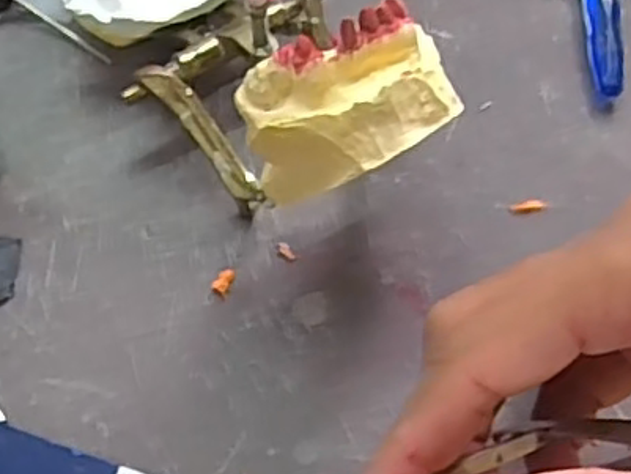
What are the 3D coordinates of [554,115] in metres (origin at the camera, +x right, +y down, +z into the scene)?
(0.081, -0.041, 0.307)

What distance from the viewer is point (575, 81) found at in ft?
1.031

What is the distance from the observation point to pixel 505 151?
0.299 metres

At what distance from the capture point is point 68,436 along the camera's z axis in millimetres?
241

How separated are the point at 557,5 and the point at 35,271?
0.680 feet

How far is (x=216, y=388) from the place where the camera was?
0.252 meters

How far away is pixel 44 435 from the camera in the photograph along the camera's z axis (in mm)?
240

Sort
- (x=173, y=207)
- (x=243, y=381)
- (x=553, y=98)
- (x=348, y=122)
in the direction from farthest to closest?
1. (x=553, y=98)
2. (x=173, y=207)
3. (x=243, y=381)
4. (x=348, y=122)

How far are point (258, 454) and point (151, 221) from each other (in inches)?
3.20

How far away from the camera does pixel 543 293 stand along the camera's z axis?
170 millimetres

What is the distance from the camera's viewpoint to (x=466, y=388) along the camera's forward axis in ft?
0.572

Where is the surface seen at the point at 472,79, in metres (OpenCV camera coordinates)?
(0.054, -0.054, 0.314)

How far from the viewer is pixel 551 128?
30.5 cm

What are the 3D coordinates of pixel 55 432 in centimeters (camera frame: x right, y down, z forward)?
(-7.3, 5.5, 24.1)

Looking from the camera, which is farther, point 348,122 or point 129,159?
point 129,159

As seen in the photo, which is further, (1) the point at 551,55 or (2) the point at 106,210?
(1) the point at 551,55

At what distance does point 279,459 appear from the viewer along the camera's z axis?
24.4 centimetres

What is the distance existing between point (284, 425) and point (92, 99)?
0.129 m

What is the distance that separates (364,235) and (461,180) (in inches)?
1.55

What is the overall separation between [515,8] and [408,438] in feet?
0.667

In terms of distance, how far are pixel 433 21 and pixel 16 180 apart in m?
0.157

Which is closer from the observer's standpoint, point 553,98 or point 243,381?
point 243,381

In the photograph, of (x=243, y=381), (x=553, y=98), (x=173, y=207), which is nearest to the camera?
(x=243, y=381)
